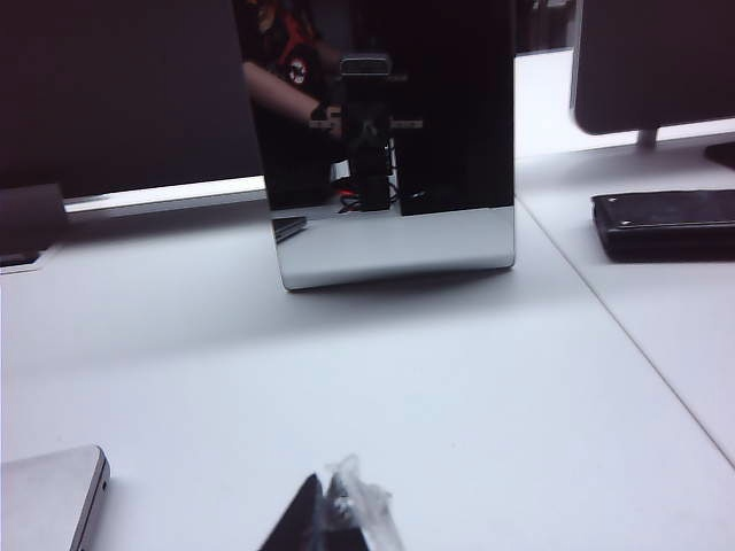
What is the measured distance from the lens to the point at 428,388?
1.060ft

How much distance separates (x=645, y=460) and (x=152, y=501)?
0.253m

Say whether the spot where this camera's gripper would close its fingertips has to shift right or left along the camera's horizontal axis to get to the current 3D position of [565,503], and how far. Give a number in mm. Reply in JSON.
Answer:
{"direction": "right", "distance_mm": 99}

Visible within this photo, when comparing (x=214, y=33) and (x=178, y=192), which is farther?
(x=178, y=192)

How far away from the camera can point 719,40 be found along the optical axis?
0.595 metres

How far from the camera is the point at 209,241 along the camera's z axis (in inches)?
21.83

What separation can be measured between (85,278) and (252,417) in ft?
0.955

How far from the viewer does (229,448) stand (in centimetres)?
29.9

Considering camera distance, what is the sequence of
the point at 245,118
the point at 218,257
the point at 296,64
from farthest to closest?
the point at 245,118, the point at 218,257, the point at 296,64

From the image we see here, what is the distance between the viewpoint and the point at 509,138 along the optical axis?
0.391 m

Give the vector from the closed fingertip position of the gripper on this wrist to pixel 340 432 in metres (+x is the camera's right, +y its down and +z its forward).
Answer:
(-0.010, 0.054, 0.205)

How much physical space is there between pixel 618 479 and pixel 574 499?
1.03 inches

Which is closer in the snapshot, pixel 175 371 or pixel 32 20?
pixel 175 371

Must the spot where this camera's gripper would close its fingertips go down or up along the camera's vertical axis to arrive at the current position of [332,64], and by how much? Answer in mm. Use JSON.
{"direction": "up", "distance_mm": 182}

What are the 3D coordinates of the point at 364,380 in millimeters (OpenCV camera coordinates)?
(-6, 69, 336)

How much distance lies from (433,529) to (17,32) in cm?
64.7

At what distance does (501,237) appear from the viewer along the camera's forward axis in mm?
425

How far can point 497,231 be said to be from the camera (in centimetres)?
42.3

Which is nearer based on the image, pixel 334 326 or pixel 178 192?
pixel 334 326

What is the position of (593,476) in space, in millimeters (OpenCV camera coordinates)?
(108, 100, 258)

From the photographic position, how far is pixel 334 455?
0.286 m

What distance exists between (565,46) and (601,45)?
8.2 cm

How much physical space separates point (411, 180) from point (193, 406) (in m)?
0.223

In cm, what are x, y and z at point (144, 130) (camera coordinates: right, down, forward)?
(-27.1, -16.9, 61.8)

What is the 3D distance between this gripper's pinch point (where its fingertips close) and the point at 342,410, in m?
0.224

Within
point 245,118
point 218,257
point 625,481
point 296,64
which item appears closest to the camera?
point 625,481

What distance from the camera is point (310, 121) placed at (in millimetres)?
378
